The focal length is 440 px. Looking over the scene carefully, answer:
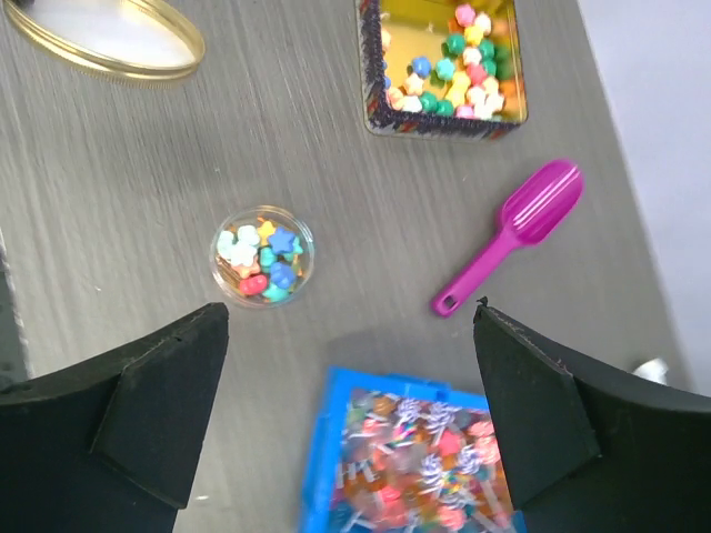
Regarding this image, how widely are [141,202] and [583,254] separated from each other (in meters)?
0.50

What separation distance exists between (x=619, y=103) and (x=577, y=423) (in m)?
0.64

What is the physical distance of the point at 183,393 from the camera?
0.371ft

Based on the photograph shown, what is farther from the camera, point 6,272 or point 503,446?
point 6,272

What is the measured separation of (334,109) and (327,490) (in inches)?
13.99

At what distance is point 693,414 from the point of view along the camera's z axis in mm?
54

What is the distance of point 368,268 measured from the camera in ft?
1.44

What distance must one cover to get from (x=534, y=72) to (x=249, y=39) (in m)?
0.36

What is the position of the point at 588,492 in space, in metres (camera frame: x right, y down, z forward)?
(0.041, 0.040, 0.077)

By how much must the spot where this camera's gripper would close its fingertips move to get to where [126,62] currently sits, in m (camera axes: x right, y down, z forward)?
(-0.101, -0.110, 0.045)

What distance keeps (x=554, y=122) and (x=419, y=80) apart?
206mm

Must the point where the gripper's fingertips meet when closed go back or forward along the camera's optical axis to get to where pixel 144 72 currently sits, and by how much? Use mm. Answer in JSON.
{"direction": "forward", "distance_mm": 49}

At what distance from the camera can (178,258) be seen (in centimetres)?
37.9

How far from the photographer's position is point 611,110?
58.7 centimetres

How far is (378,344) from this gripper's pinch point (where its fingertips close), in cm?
28.8

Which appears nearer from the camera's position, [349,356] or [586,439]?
[586,439]

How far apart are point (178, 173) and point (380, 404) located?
0.922 ft

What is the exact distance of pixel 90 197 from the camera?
362 mm

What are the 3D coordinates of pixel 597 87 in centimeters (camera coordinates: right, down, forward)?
(32.7, -24.4, 58.7)

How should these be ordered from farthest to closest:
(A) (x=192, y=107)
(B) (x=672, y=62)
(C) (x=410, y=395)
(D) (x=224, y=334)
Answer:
(B) (x=672, y=62) > (A) (x=192, y=107) > (C) (x=410, y=395) > (D) (x=224, y=334)

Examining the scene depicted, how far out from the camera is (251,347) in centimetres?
38.9

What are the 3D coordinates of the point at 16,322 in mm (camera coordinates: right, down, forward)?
(-265, 44, 334)

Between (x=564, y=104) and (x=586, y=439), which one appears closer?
(x=586, y=439)

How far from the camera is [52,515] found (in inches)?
2.72

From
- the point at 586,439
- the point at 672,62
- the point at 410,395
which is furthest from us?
the point at 672,62

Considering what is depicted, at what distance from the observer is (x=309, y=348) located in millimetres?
406

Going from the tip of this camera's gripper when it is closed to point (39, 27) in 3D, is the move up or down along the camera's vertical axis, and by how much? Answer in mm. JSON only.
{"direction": "up", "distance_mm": 119}
